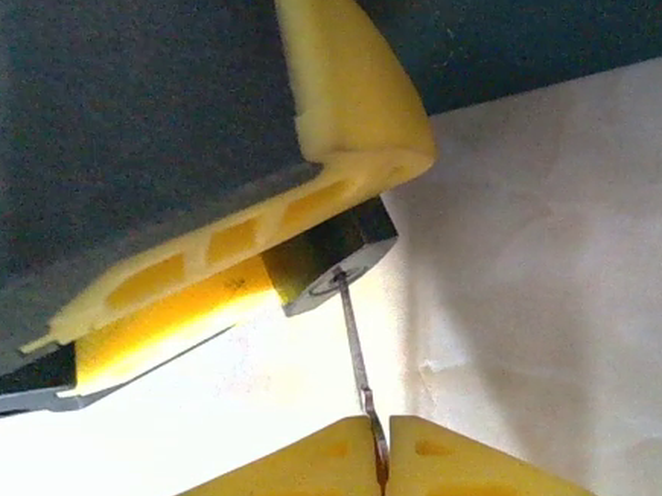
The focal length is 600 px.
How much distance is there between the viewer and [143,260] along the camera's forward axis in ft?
0.215

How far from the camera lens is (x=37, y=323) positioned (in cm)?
6.5

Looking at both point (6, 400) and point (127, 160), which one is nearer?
point (127, 160)

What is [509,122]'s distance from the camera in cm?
11.8

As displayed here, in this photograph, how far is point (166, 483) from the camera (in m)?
0.158

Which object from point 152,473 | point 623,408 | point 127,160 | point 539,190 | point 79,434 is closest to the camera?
point 127,160

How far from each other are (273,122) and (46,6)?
2.6 cm

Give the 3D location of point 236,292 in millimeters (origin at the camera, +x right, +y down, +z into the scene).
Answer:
(-16, 8, 106)

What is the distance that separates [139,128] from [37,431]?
189mm

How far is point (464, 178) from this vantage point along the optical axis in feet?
0.398

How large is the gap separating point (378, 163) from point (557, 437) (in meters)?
0.052

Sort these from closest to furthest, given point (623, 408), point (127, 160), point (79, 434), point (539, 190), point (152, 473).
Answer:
point (127, 160)
point (623, 408)
point (539, 190)
point (152, 473)
point (79, 434)

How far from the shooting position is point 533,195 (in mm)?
109

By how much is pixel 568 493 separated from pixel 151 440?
0.128 m

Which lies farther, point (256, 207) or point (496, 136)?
point (496, 136)

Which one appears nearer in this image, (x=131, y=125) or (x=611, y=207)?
(x=131, y=125)

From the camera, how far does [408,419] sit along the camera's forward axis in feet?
0.292

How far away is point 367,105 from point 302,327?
2.93 inches

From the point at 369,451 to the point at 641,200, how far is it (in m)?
0.060

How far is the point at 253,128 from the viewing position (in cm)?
6.8

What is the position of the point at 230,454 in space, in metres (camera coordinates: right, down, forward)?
(-0.023, 0.048, 0.144)

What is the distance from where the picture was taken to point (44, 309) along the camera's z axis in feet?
0.207

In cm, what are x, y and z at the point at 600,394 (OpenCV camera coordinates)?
(4.2, 2.3, 9.1)
